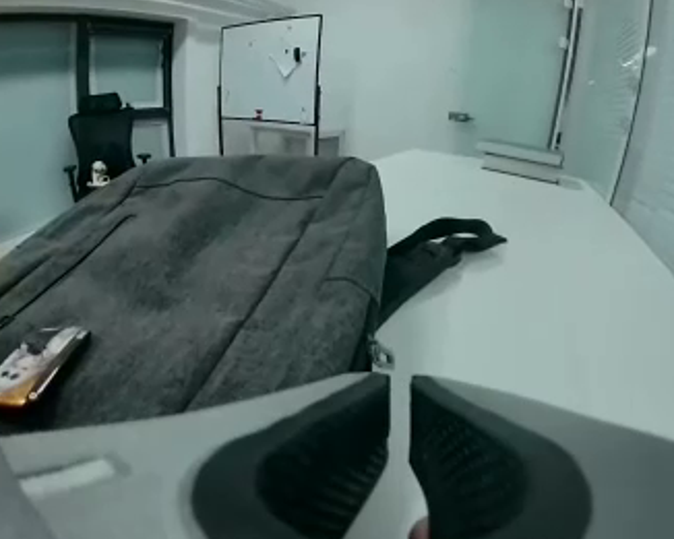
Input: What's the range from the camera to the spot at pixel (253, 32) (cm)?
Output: 248.3 cm.
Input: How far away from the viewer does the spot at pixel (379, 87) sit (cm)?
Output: 277.3 cm.
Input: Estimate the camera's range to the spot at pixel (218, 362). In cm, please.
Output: 14.5 cm.
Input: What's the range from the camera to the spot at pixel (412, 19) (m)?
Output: 2.302 m.
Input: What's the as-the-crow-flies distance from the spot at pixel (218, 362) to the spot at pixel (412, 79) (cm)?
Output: 312.3 cm.
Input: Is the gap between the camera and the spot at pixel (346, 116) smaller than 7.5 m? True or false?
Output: True.
